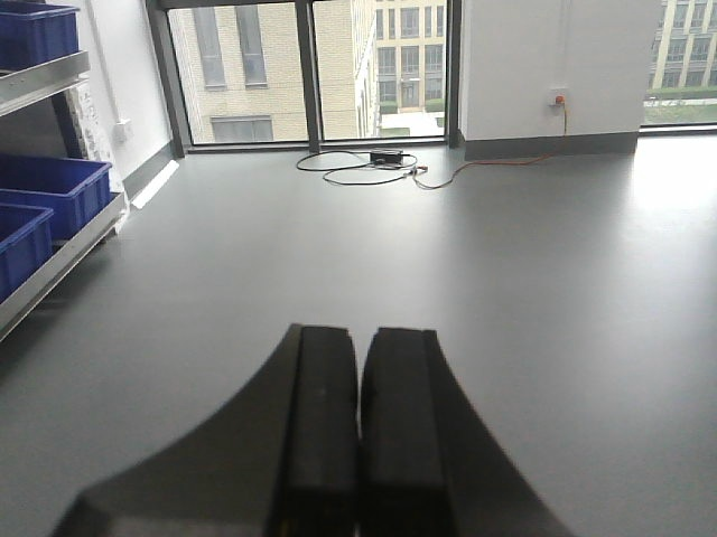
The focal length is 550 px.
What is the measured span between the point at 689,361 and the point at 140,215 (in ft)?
7.211

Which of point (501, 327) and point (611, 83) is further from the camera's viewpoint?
point (611, 83)

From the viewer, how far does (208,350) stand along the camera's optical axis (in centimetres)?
160.9

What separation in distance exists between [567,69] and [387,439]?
2956 millimetres

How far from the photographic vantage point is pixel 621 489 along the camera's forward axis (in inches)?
43.62

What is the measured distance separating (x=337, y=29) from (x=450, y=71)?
0.658 meters

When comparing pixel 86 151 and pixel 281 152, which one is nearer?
pixel 86 151

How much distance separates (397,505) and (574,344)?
5.175 ft

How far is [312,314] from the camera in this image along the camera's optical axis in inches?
68.34

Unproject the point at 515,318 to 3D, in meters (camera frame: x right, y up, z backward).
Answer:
(0.504, -0.225, -1.640)

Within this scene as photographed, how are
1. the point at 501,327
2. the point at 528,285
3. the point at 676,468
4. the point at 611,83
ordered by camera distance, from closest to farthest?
1. the point at 676,468
2. the point at 501,327
3. the point at 528,285
4. the point at 611,83

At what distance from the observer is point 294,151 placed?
3.279 meters

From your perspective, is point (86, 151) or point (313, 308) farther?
point (86, 151)

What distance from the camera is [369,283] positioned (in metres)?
1.874

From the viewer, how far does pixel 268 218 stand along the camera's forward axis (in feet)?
7.965

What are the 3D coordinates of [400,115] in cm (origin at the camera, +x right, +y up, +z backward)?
(31.5, 73.2, -318.6)

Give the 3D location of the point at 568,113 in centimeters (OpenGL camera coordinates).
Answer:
(111.4, 64.7, -278.0)

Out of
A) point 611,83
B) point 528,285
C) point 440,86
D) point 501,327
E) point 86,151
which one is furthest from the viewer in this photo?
point 440,86

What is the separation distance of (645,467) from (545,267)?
2.707 ft

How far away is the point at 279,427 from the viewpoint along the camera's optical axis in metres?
0.088

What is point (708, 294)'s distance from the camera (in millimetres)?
1676

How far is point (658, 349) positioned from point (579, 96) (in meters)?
1.655

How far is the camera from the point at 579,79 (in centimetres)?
271.5
